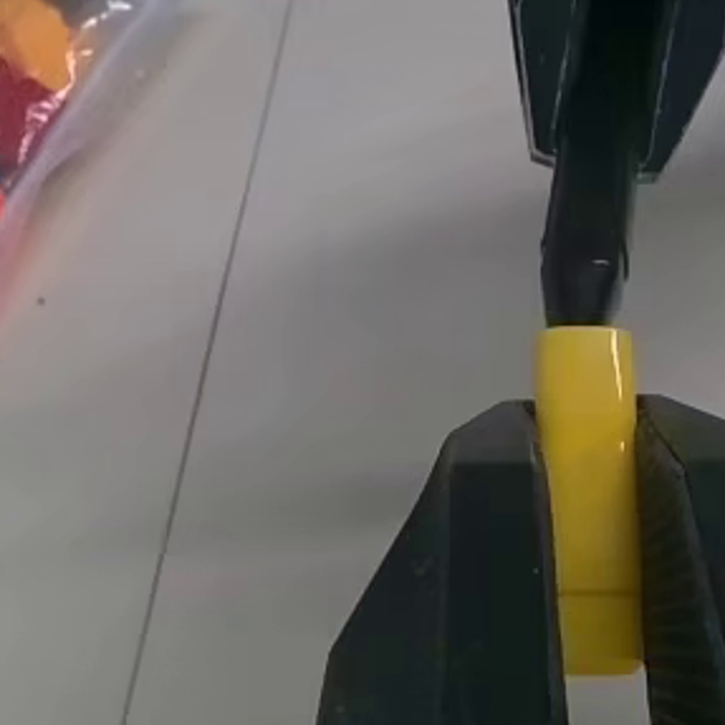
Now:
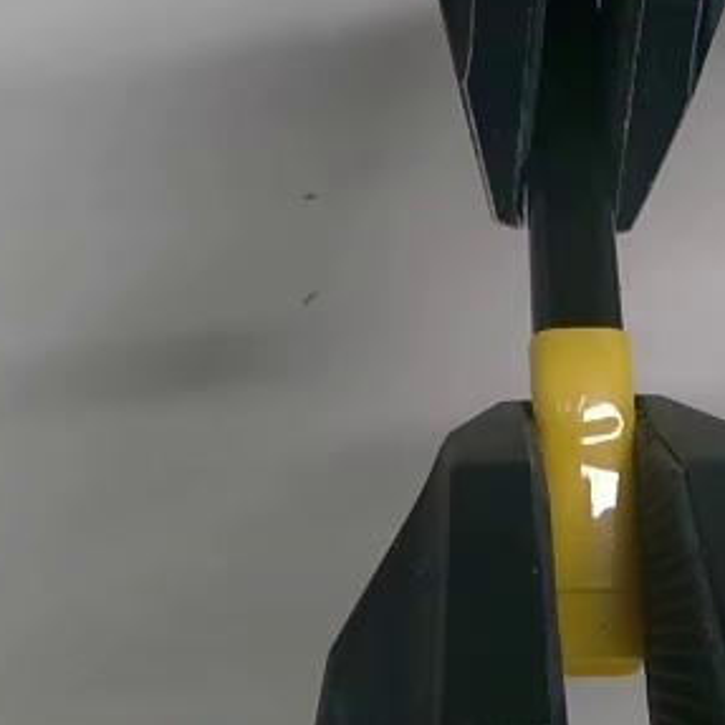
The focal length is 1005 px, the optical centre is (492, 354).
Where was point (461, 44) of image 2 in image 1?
moved
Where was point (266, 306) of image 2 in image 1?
hidden
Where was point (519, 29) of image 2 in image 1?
moved
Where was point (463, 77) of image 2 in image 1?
moved
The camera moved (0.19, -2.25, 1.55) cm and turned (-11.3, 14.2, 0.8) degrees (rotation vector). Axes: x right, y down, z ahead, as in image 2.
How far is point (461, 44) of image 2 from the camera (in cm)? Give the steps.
In image 1: it moved, so can't triangulate
Depth: about 10.1 cm
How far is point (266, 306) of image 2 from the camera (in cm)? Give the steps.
In image 1: hidden, so can't triangulate
Depth: about 21.3 cm
